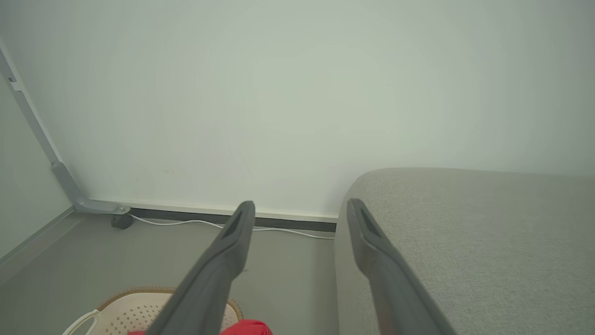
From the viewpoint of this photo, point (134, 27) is 54.4cm away.
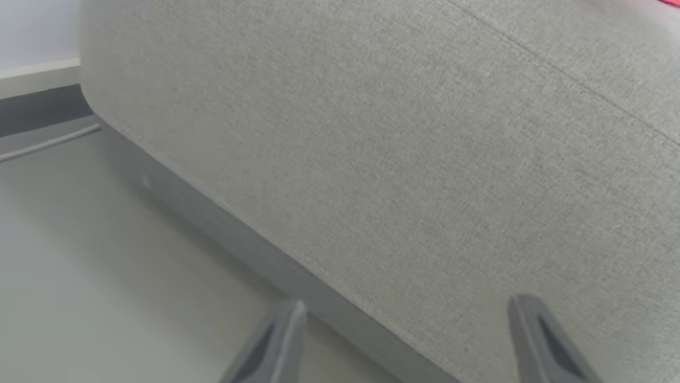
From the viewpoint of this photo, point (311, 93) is 35.7cm away.
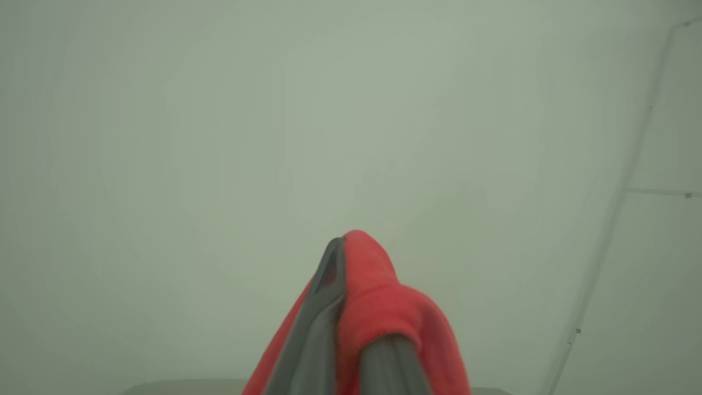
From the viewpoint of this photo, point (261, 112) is 66.4cm away.
